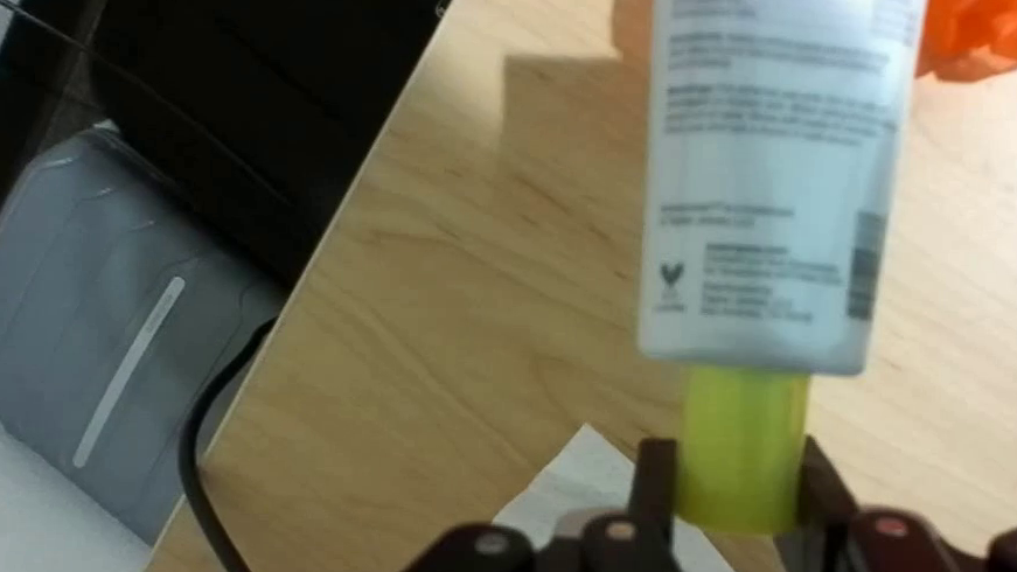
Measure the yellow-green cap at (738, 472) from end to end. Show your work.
Physical size ≈ 2.9 cm
Opposite edges: (734, 530), (747, 369)
Size in pixels = sqrt((747 - 734)^2 + (530 - 369)^2) = 162 px
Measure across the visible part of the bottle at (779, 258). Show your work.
Physical size ≈ 4.1 cm
Opposite edges: (643, 252), (879, 263)
Size in pixels = sqrt((879 - 643)^2 + (263 - 252)^2) = 236 px
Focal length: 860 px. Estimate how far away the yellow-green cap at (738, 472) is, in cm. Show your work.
Distance from the camera = focal length * physical size / size in pixels = 860 * 2.9 / 162 = 15.4 cm
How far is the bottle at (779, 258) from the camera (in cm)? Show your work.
Distance from the camera = focal length * physical size / size in pixels = 860 * 4.1 / 236 = 14.9 cm
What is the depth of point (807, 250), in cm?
14.3
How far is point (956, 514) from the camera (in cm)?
26.1
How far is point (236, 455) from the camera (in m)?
0.304
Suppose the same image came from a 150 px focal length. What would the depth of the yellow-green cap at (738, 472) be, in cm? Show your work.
Distance from the camera = focal length * physical size / size in pixels = 150 * 2.9 / 162 = 2.7 cm
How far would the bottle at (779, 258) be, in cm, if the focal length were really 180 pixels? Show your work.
Distance from the camera = focal length * physical size / size in pixels = 180 * 4.1 / 236 = 3.1 cm
